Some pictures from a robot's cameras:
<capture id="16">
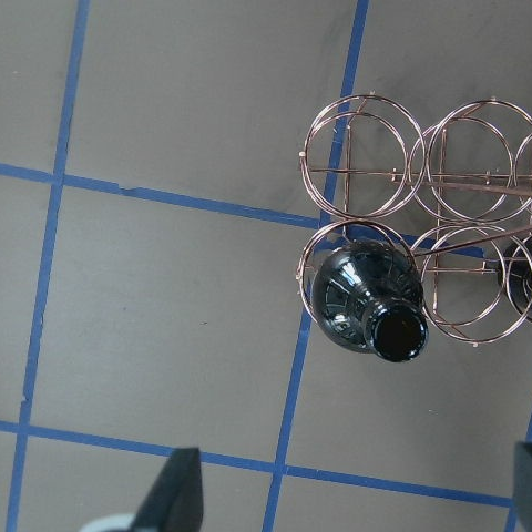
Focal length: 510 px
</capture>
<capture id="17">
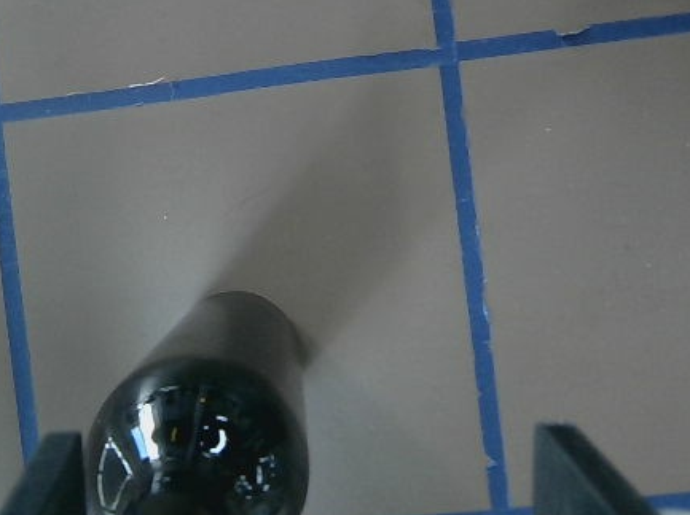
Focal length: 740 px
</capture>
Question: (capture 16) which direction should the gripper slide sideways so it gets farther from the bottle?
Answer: left

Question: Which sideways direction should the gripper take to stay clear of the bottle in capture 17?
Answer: right

